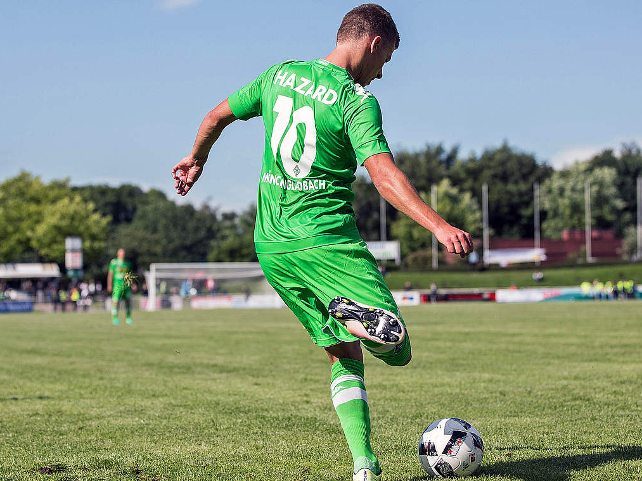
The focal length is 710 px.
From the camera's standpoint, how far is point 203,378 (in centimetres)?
916

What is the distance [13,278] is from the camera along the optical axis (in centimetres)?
7476

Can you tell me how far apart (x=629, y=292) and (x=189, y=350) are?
111ft

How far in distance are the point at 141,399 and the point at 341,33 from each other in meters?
4.99

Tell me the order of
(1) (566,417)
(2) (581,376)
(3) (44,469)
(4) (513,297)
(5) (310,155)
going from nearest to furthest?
(5) (310,155) < (3) (44,469) < (1) (566,417) < (2) (581,376) < (4) (513,297)

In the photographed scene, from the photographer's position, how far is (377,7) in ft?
12.3

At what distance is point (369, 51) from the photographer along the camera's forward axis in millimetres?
3714

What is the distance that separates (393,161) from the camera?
11.0 ft

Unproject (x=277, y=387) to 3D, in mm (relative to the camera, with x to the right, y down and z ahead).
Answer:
(-498, 1699, 8201)

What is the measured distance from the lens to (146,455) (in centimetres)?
484

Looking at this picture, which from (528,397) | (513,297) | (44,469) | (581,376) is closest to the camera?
(44,469)

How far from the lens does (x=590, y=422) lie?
5.54 m

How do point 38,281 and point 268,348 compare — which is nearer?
point 268,348

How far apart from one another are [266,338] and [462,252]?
13.3 metres

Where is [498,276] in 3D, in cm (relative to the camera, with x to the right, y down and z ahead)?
(1493, 301, 5914)

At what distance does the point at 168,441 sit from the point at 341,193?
266 centimetres

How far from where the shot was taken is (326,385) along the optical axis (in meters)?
8.22

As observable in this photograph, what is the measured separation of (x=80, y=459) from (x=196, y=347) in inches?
373

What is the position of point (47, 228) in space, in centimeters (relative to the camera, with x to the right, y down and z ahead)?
(-2503, -114, 6541)

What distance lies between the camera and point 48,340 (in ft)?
54.8

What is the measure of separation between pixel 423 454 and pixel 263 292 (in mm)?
40695

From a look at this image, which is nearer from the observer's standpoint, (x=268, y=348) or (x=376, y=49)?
(x=376, y=49)

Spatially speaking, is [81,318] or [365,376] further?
[81,318]
